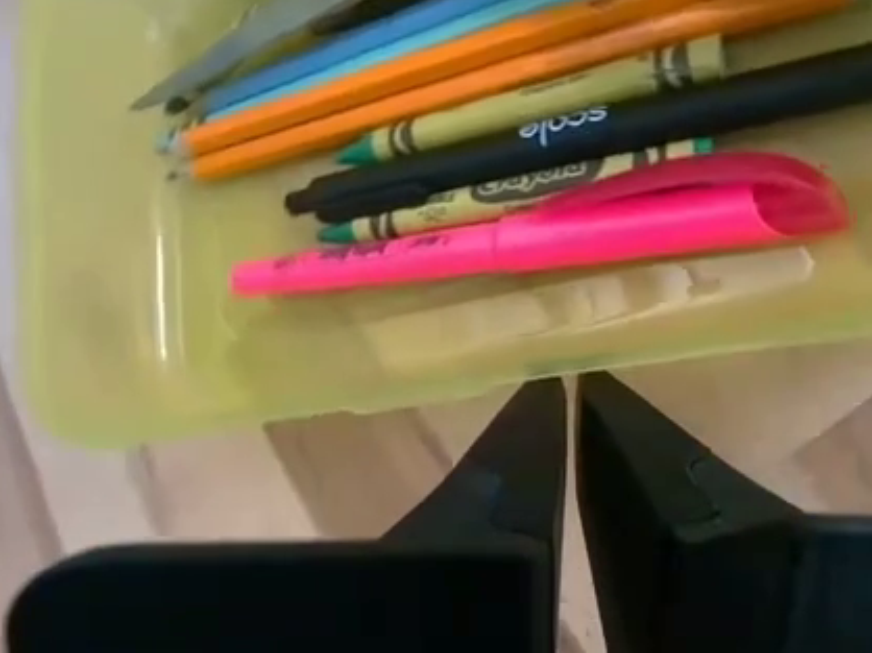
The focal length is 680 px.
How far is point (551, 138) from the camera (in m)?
0.128
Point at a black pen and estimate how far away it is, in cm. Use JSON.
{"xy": [654, 122], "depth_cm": 12.0}
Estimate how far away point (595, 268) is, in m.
0.133
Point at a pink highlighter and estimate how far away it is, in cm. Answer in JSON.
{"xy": [526, 234], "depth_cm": 12.8}
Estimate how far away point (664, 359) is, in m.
0.129
